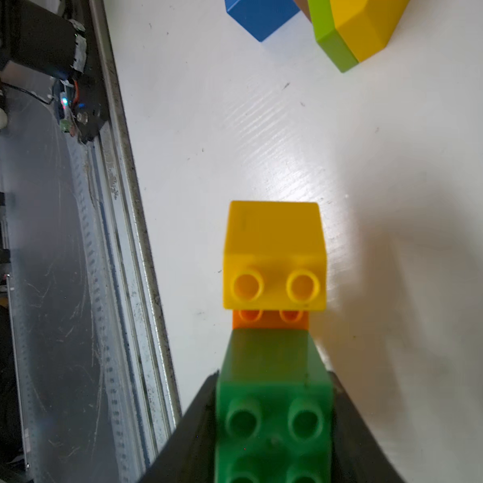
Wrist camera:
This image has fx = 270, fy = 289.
wrist-cam TCP alignment to the blue brick at column 260, row 15: 0.3 cm to the left; 12.5 cm up
in-plane offset from the gripper's centerline to the green brick at column 330, row 41: 3.0 cm to the right; 10.8 cm up
remaining stroke from the fingertips to the blue brick at column 260, row 15: 13.1 cm
gripper approach offset of the green brick at column 330, row 41: 8.8 cm
